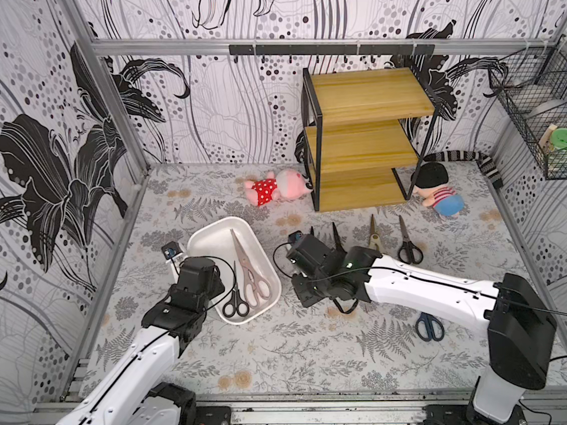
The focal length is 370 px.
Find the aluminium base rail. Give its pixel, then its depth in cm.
(559, 424), 75.0 cm
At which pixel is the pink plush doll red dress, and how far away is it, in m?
(288, 184), 1.096 m
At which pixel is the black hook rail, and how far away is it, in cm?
(233, 50), 92.0 cm
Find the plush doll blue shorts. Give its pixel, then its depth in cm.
(431, 179), 108.8 cm
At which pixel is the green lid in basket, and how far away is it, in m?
(561, 138), 0.812 m
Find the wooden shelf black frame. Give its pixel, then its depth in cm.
(366, 133), 109.3 cm
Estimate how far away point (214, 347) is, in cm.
86.2
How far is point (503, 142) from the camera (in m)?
1.179
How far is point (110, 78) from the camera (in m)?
1.012
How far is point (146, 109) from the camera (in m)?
1.104
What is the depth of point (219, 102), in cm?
109.1
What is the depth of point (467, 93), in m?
1.073
